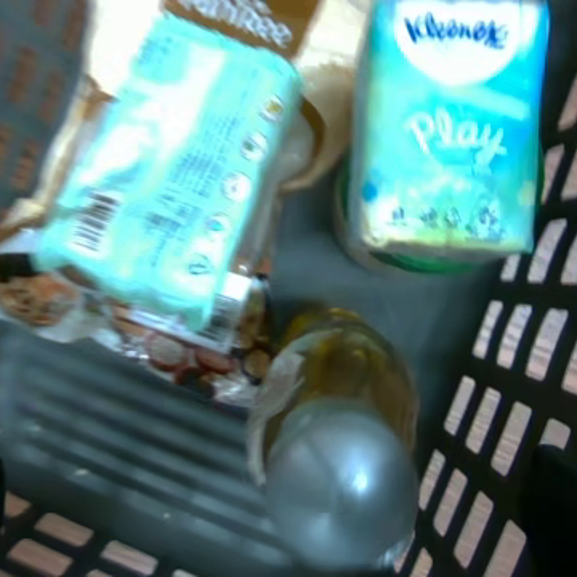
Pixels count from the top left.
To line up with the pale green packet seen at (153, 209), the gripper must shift left.
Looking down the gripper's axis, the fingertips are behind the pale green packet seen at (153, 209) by 13.6 cm.
